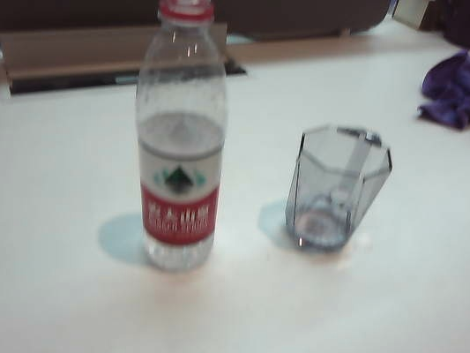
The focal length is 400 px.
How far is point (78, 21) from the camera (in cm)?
64.4
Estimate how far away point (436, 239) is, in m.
0.42
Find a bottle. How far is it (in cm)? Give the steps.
Pixel: (181, 167)
Edge pixels: (137, 135), (224, 135)
Size in pixels = 224 - 137 = 87 px
Real size ≈ 5.9 cm
Depth = focal length × real size / size in pixels = 400 × 5.9 / 87 = 27.1 cm
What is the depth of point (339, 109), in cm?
63.1
